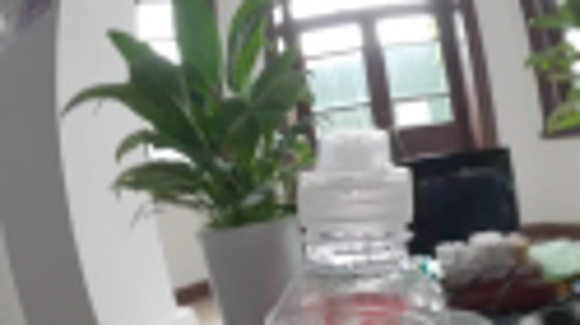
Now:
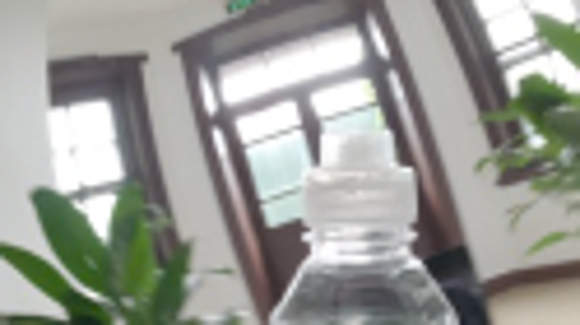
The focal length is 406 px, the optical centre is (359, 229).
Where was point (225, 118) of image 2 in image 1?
[289, 31]
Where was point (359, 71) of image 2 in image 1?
[426, 8]
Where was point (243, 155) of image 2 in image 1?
[303, 67]
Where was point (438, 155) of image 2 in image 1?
[488, 95]
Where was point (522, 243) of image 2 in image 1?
[555, 198]
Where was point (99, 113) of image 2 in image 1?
[164, 12]
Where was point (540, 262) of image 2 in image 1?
[569, 220]
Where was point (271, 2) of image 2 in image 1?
out of view
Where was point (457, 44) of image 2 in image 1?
out of view
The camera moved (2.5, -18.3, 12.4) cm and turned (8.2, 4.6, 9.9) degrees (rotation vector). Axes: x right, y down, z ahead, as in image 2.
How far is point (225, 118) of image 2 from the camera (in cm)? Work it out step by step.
In image 1: (289, 31)
Lens distortion: too large to triangulate
Depth ≈ 347.6 cm
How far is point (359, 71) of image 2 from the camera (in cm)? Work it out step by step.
In image 1: (426, 8)
Lens distortion: too large to triangulate
Depth ≈ 352.4 cm
